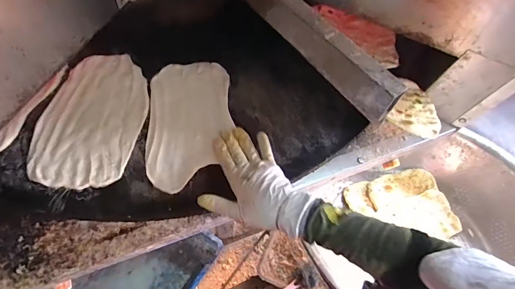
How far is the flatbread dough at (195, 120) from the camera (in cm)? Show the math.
Endpoints: (187, 64), (177, 192)
Actual span ~ 21.5 cm
Apparent span = sqrt((187 - 177)**2 + (192 - 64)**2) = 128 px
Focal length ~ 330 px
Distance from the camera = focal length * actual span / apparent span = 330 * 21.5 / 128 = 55.4 cm
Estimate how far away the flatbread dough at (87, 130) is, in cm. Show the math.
Endpoints: (119, 54), (64, 187)
Actual span ~ 23.3 cm
Apparent span = sqrt((119 - 64)**2 + (187 - 54)**2) = 144 px
Distance from the camera = focal length * actual span / apparent span = 330 * 23.3 / 144 = 53.4 cm
